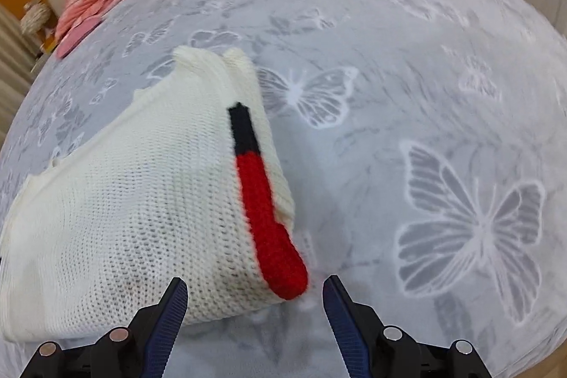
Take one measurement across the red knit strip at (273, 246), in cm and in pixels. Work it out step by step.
Physical size ≈ 8.8 cm
Edge pixels: (237, 155), (294, 297)
Size in the image = √((294 − 237)² + (297 − 155)²) = 153 px
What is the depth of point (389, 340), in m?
0.07
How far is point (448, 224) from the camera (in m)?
0.14
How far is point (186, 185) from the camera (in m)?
0.17
